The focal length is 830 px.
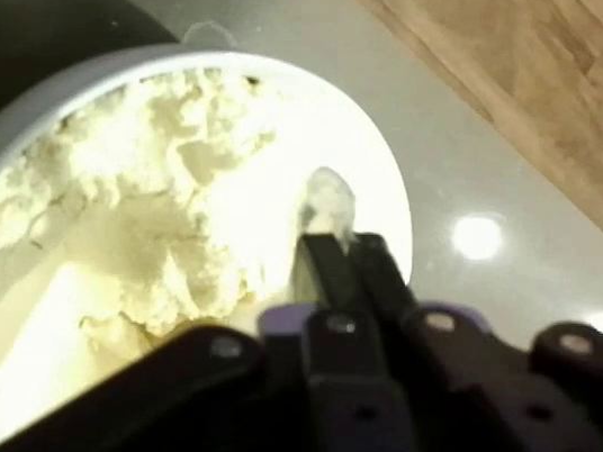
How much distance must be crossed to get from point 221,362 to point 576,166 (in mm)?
1895

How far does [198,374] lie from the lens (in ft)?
0.369

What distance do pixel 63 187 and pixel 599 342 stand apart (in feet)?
0.443

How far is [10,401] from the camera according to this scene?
0.222m

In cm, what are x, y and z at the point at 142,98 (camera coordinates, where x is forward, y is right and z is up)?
(21.0, -4.1, 3.3)

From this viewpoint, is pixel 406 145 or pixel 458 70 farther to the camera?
pixel 458 70

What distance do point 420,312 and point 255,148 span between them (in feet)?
0.372

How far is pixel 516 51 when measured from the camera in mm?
1670

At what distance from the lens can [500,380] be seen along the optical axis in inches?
4.29

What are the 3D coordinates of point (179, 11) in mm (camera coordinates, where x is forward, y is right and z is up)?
(278, -42, 73)

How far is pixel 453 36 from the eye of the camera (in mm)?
1566

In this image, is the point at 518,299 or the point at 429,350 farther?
the point at 518,299

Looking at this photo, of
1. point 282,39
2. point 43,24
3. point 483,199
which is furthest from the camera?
point 483,199

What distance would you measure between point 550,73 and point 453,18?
0.311 metres

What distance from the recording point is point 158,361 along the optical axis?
0.379ft

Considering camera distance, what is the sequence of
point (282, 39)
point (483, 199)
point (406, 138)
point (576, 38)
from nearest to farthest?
point (282, 39)
point (406, 138)
point (483, 199)
point (576, 38)

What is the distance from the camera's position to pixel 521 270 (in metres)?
0.441

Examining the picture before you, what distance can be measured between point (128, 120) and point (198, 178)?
29mm

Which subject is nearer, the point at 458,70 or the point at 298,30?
the point at 298,30

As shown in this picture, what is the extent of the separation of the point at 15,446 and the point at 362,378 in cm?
4.4

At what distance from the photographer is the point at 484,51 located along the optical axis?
63.90 inches

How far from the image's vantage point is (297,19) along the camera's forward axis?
308 mm

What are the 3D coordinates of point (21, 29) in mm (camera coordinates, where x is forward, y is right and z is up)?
(248, -87, 61)
